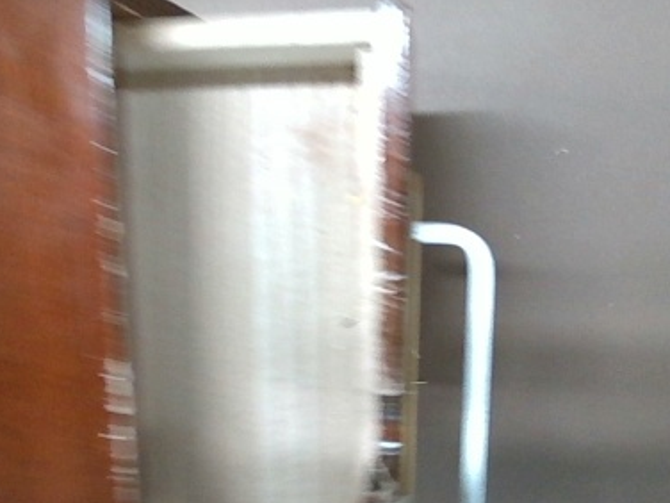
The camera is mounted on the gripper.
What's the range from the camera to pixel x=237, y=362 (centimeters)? 31 centimeters or so.
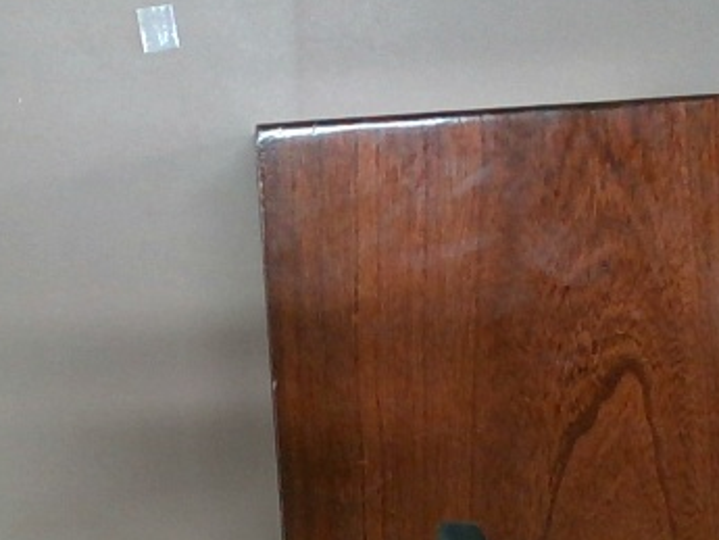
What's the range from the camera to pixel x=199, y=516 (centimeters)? 57 centimeters or so.
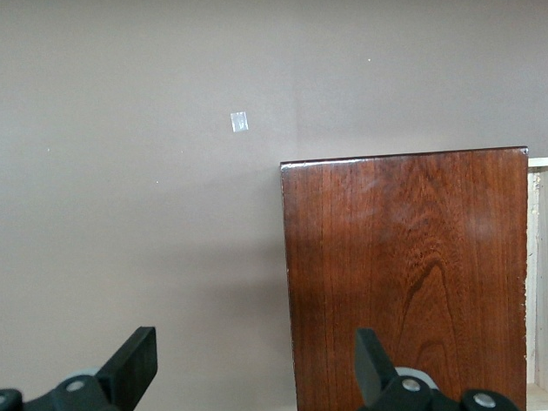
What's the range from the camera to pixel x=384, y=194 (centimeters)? 34 centimeters or so.
